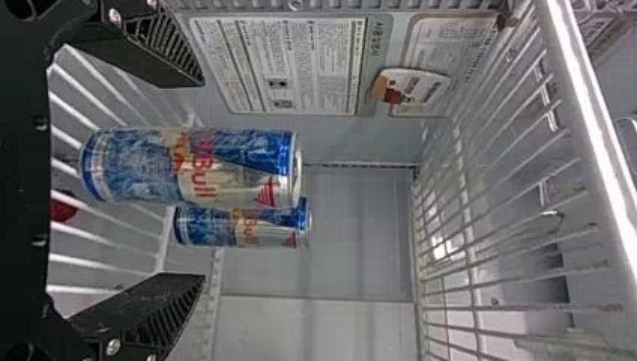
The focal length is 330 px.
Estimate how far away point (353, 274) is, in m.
0.468
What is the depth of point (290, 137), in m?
0.200
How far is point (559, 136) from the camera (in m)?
0.167
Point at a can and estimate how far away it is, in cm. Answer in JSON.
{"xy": [221, 169], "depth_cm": 19.2}
